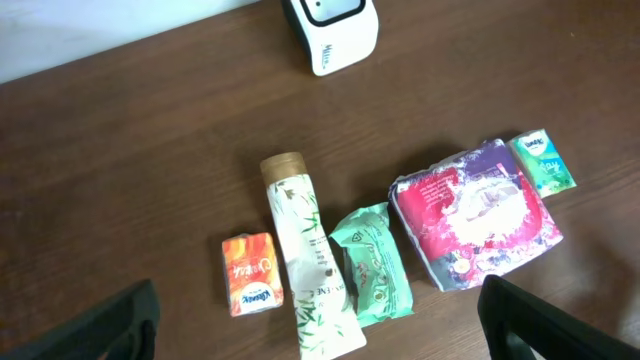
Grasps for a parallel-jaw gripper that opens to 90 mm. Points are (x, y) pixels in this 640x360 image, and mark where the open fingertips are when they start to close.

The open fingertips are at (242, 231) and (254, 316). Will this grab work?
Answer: Yes

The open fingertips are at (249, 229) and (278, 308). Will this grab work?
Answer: Yes

